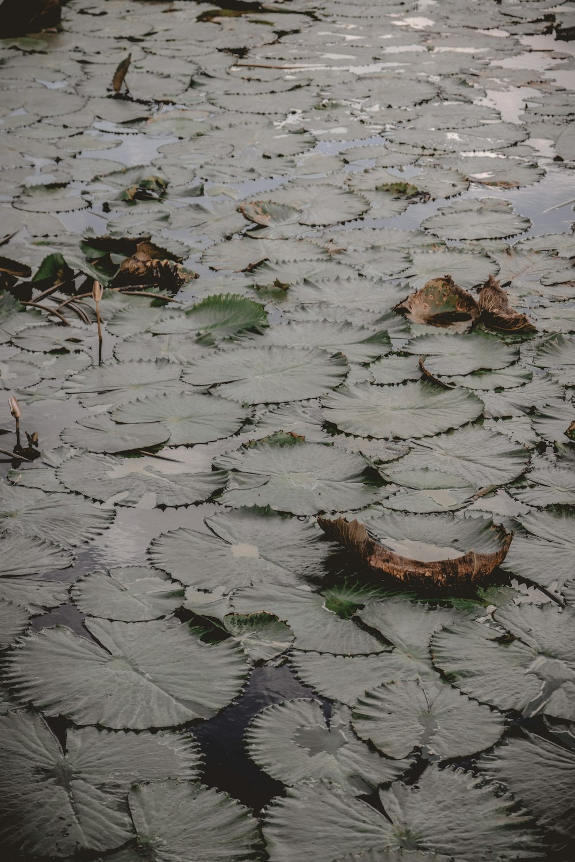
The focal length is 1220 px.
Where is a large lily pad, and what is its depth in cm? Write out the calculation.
Position in the image: (241, 550)
Edge pixels: (150, 557), (331, 545)
Apparent size = sqrt((331 - 150)^2 + (557 - 545)^2) = 181 px
Actual size: about 27.0 cm
Depth = focal length * actual size / apparent size = 1220 * 27.0 / 181 = 182.0 cm
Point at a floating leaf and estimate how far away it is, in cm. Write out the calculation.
Position in the image: (421, 553)
Edge pixels: (321, 527), (503, 558)
Apparent size = sqrt((503 - 321)^2 + (558 - 527)^2) = 185 px
Actual size: about 27.0 cm
Depth = focal length * actual size / apparent size = 1220 * 27.0 / 185 = 178.1 cm
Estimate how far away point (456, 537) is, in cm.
181.2
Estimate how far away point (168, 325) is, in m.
2.444
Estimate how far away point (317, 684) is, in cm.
159.9
